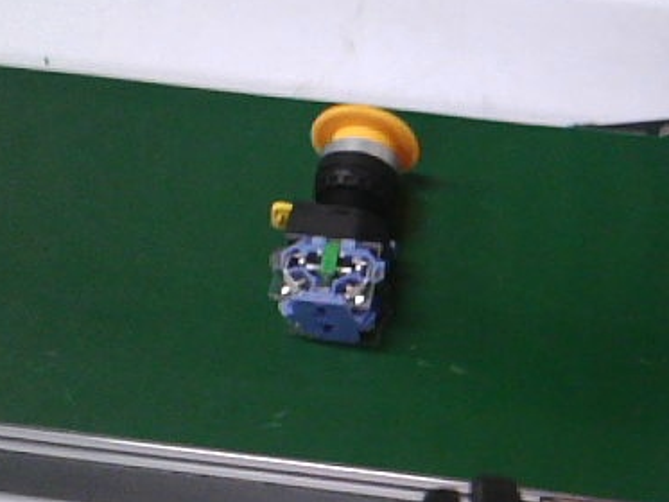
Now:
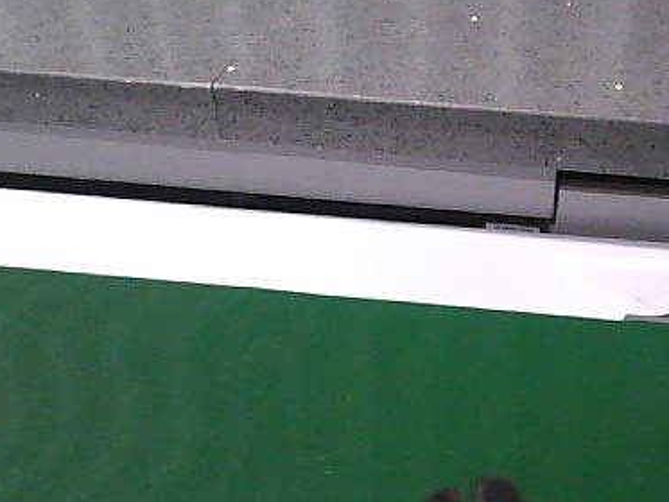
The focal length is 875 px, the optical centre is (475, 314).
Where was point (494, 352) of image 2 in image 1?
[497, 185]
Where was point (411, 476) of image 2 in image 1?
[400, 365]
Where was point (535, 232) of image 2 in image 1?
out of view
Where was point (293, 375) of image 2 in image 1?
[251, 221]
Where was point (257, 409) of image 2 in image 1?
[210, 272]
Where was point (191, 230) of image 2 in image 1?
out of view
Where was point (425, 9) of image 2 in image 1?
out of view
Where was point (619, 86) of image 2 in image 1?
out of view
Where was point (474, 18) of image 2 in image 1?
out of view
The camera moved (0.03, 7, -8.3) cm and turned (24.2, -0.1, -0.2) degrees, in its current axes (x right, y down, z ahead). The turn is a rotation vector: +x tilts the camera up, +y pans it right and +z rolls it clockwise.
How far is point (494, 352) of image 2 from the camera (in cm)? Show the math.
Match in image 1: (497, 185)
Lens distortion: small
With the camera's turn undone = (497, 185) rotated by (-24.2, 0.1, 0.2) degrees = (499, 562)
Shift in y = 562 - 352 = 210 px
Pixels from centre = 562 - 314 = 248 px
Depth = (focal length * move down - pixels from centre * move ahead) / shift = (875 * 7 - 248 * (-8.3)) / 210 = (6125 - (-2058.4)) / 210 = 8183.4 / 210 = 39.0 cm
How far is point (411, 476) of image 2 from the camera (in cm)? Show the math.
Match in image 1: (400, 365)
Lens distortion: small
With the camera's turn undone = (400, 365) rotated by (-24.2, 0.1, 0.2) degrees = (391, 770)
Shift in y = 770 - 476 = 294 px
Pixels from centre = 770 - 314 = 456 px
Depth = (focal length * move down - pixels from centre * move ahead) / shift = (875 * 7 - 456 * (-8.3)) / 294 = (6125 - (-3784.8)) / 294 = 9909.8 / 294 = 33.7 cm
